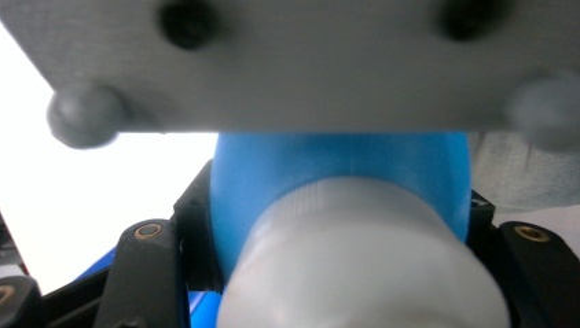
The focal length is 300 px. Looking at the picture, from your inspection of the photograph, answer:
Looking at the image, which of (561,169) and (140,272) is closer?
(140,272)

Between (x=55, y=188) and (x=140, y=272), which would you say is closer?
(x=140, y=272)

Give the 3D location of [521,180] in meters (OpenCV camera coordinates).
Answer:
(0.289, 0.021, 0.369)

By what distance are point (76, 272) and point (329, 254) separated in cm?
50.0

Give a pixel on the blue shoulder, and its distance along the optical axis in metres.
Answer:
(329, 165), 0.074 metres

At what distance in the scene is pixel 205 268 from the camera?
3.79 inches

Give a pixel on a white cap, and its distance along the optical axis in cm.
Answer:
(356,275), 5.3 cm

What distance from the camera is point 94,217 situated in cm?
37.7

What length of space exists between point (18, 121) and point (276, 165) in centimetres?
41.1

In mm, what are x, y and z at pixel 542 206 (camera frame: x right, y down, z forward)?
(331, 56, 388)

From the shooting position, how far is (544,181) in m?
0.361

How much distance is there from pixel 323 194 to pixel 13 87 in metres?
0.415

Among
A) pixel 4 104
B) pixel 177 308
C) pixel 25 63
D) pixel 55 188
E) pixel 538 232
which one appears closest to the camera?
pixel 177 308

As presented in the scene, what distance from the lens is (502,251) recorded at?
0.081 metres

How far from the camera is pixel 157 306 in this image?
2.45 inches

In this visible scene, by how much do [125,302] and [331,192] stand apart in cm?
5.1

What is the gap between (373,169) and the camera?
2.90 inches

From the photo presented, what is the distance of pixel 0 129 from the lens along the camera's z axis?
0.352m

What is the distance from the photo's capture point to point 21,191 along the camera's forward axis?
1.260 ft
